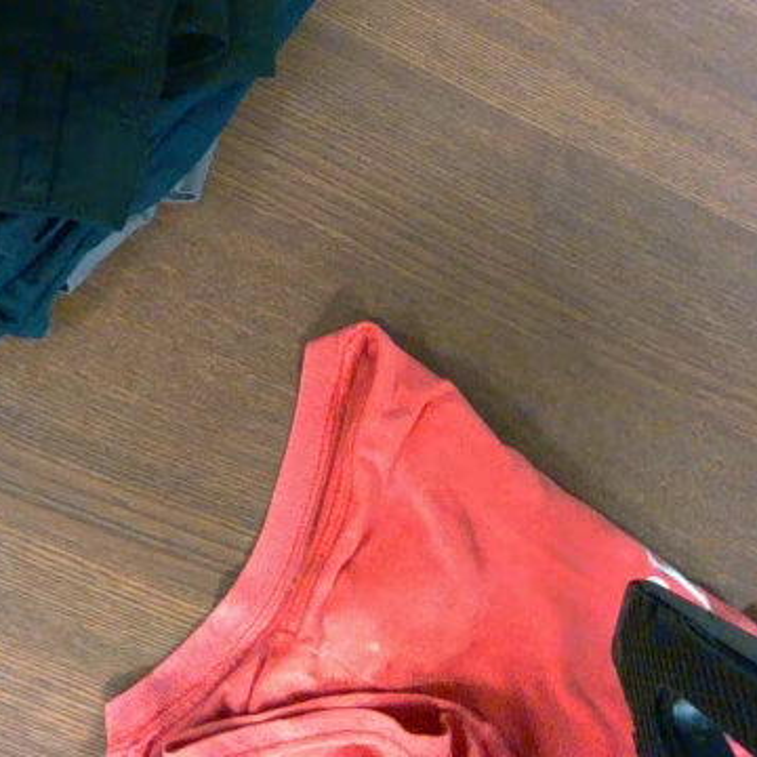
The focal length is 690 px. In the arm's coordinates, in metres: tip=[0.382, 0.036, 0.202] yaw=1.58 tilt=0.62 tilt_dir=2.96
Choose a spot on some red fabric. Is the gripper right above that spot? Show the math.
Red fabric: at (406, 631)
Spot straight below the gripper: (220, 529)
Gap right in the image ~ 0.083 m
Gap up in the image ~ -0.044 m
Image right, in the arm's axes = (cos(yaw), sin(yaw)) = (cos(1.58), sin(1.58)) = (-0.009, 1.000)
Image up, in the arm's axes = (-sin(yaw), cos(yaw)) = (-1.000, -0.009)
Move = gap right * image right + gap up * image up = 0.083 * (-0.009, 1.000) + (-0.044) * (-1.000, -0.009) = (0.043, 0.083) m
Goal = tip + move = (0.382, 0.036) + (0.043, 0.083) = (0.425, 0.119) m
Length of the move = sqrt(0.043**2 + 0.083**2) = 0.093 m
Lined up (within 0.02 m)? 0.093 >= 0.02, so no
